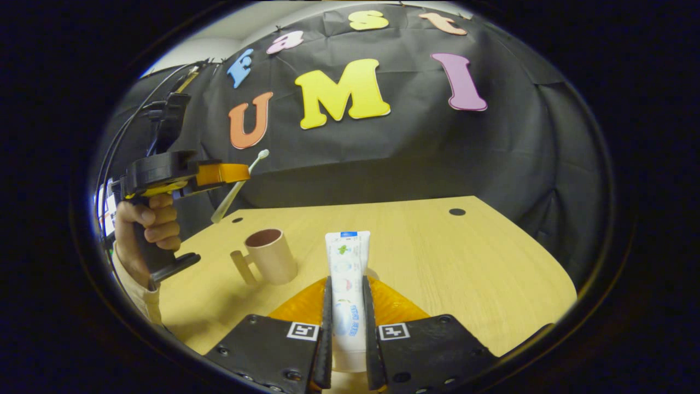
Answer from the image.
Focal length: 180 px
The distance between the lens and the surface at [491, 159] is 47.4 centimeters.
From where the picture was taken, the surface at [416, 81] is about 45.6 centimeters away.
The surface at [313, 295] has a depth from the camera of 10.7 centimeters.
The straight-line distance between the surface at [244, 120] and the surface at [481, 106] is 104.6 centimeters.
